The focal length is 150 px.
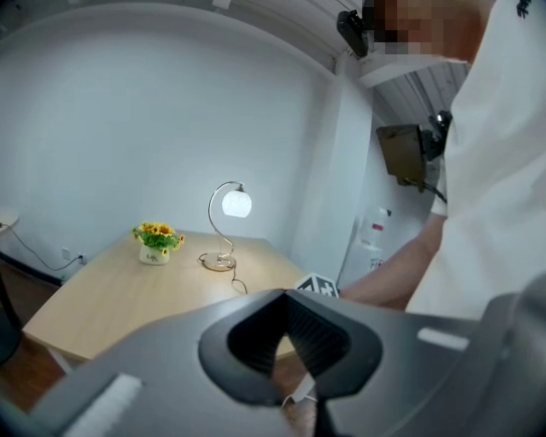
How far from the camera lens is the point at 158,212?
0.902 meters

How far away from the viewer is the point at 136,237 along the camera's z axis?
48.5 centimetres

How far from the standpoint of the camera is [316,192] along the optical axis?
1.287m

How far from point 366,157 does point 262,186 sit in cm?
115.1

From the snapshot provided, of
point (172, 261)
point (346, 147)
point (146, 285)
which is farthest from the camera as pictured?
point (346, 147)

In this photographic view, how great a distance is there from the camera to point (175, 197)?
36.77 inches

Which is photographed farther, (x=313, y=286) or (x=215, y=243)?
(x=215, y=243)

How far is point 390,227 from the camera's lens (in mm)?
2314

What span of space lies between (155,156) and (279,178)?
3.080 ft

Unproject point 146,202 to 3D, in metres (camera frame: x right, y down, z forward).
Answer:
(-0.864, -0.101, 0.856)

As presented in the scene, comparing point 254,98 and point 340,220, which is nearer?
point 254,98

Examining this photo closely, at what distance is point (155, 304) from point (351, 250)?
1.800m

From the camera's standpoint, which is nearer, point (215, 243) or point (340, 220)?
point (215, 243)

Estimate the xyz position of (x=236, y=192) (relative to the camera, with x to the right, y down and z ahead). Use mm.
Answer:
(-165, -117, 672)

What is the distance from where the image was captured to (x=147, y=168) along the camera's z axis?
2.683ft

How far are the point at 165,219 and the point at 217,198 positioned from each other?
0.399 meters

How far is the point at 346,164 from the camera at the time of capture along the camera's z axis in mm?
1275

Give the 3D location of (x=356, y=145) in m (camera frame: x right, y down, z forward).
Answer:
(0.825, -0.720, 1.293)

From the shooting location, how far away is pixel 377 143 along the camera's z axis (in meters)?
1.786

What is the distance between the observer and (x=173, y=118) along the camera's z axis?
2.668 ft

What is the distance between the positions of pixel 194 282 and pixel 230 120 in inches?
42.18

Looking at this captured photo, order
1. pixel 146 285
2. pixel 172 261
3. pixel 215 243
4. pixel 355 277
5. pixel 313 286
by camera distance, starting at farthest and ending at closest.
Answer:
pixel 355 277 → pixel 215 243 → pixel 172 261 → pixel 146 285 → pixel 313 286

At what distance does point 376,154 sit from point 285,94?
1566mm
